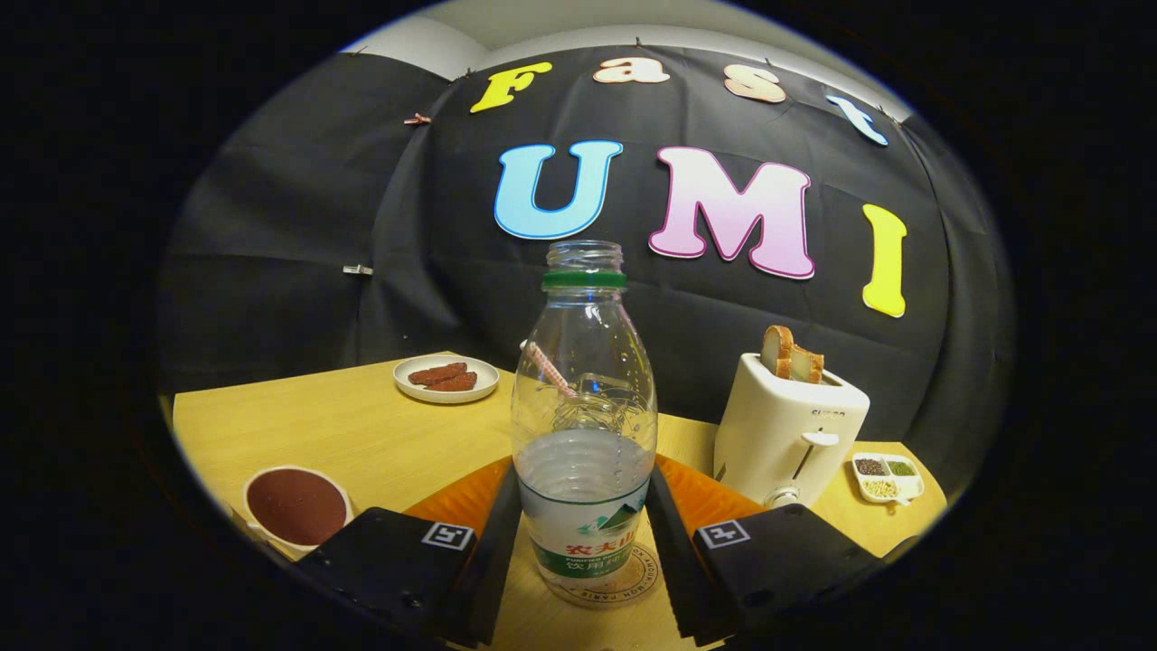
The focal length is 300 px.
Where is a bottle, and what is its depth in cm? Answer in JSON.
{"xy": [584, 412], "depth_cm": 9.9}
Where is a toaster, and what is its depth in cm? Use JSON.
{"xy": [789, 426], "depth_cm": 18.1}
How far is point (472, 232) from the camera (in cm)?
69.6
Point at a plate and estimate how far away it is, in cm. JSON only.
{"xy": [423, 363], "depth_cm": 55.8}
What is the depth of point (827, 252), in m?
0.42
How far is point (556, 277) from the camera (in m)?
0.10
